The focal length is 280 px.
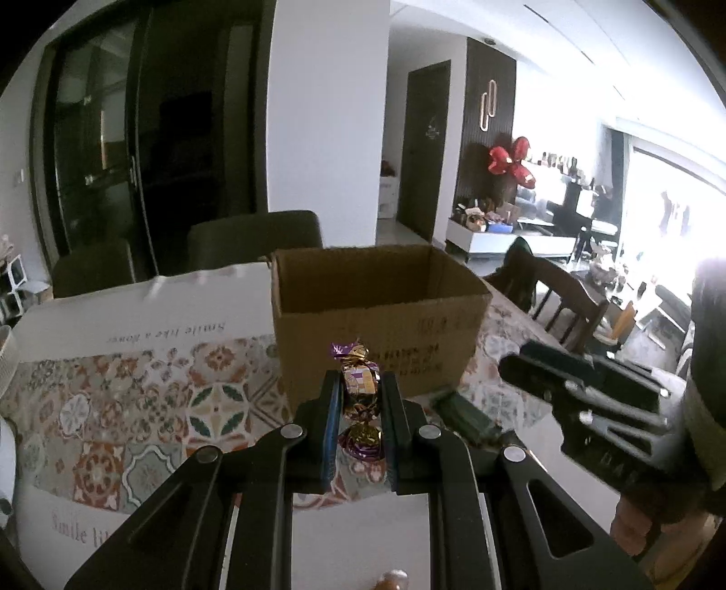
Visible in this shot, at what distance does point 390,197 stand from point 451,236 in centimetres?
131.2

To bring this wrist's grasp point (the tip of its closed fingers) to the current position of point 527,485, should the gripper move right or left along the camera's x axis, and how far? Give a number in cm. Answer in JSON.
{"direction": "right", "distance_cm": 4.4}

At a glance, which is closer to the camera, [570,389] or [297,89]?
[570,389]

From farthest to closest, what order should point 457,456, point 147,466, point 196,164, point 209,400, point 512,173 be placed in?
point 512,173
point 196,164
point 209,400
point 147,466
point 457,456

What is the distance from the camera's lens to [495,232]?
227.7 centimetres

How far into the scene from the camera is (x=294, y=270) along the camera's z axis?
35.6 cm

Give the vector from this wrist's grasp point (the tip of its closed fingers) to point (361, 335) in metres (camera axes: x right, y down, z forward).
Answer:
(0.002, -0.010, 0.129)

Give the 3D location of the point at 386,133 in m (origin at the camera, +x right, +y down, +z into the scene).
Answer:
(0.382, -2.472, 3.372)

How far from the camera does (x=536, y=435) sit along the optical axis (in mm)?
287

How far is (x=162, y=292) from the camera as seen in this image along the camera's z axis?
0.53 meters

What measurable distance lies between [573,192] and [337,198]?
10.789ft

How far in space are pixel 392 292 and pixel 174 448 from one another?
37.2 centimetres

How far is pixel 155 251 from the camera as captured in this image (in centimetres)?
129.4

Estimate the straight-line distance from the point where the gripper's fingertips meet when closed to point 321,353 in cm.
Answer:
13.5

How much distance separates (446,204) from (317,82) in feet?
6.25

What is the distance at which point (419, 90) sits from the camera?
8.223 feet

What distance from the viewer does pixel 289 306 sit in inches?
15.02

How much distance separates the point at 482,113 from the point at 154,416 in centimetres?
292.0

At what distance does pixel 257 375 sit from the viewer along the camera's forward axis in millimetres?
364

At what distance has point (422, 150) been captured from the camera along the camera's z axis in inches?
111.48

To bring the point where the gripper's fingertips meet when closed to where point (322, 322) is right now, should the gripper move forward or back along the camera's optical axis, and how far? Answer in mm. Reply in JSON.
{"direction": "forward", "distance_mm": 109}

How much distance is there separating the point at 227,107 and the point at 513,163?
2513mm

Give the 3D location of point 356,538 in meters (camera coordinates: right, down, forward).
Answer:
(-0.003, 0.214, 0.196)

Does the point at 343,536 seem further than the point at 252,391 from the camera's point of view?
No

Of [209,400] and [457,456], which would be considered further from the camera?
[209,400]

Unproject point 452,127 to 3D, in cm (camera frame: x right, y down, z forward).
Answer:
(89.5, -174.1, 217.3)

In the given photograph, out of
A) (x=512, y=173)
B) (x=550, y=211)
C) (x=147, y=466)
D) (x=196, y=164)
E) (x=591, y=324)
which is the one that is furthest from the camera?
(x=550, y=211)
